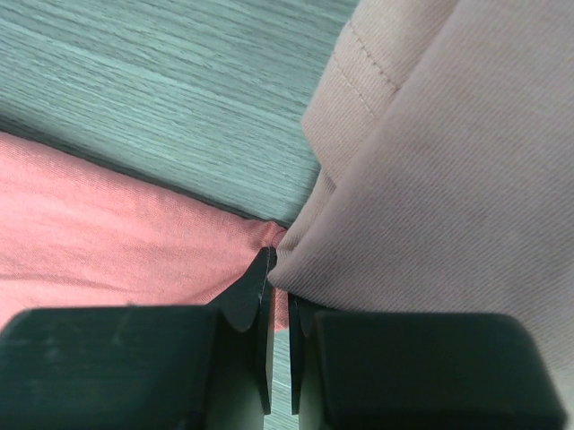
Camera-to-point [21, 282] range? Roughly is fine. approx. 7 inches
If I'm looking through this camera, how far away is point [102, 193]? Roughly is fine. approx. 6 inches
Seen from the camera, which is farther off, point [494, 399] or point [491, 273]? point [491, 273]
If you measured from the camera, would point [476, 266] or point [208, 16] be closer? point [476, 266]
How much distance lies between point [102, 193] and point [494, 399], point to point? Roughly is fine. approx. 6 inches
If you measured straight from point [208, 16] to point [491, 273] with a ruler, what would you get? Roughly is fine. approx. 5 inches
